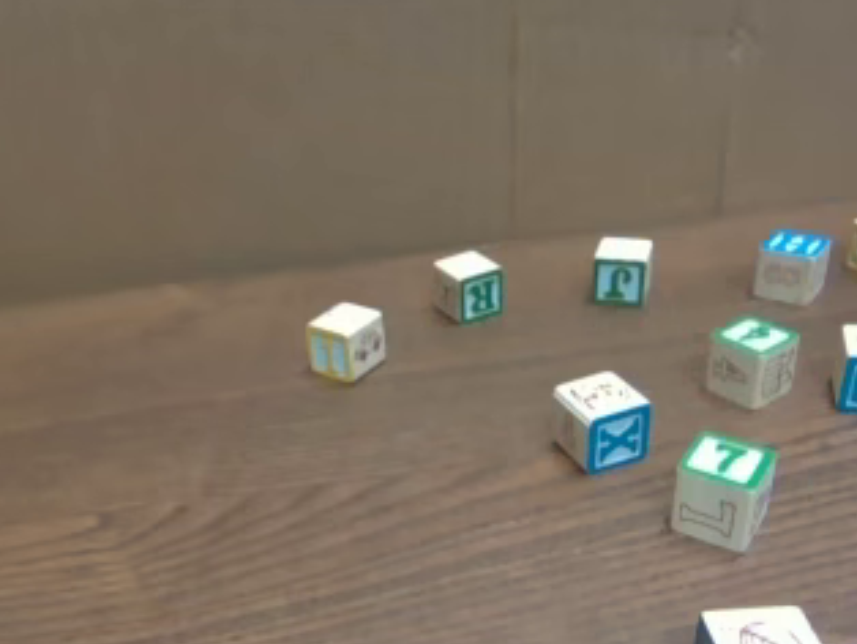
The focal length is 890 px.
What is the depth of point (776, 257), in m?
0.49
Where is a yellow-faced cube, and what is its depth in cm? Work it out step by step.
Position in the image: (347, 339)
Opposite edges: (346, 304), (346, 380)
Size in the image = 380 - 304 = 76 px
Physical size ~ 4.1 cm
Depth = focal length * physical size / size in the image = 890 * 4.1 / 76 = 48.0 cm
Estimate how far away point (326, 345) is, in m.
0.47
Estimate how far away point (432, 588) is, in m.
0.34
